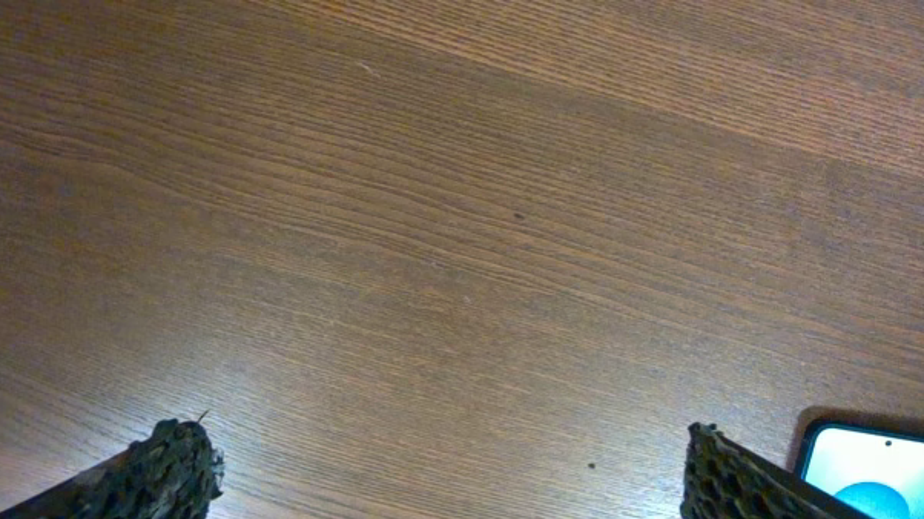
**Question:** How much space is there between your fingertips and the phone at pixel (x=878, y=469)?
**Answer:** 11.6 inches

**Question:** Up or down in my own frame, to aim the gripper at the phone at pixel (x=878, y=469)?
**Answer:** down

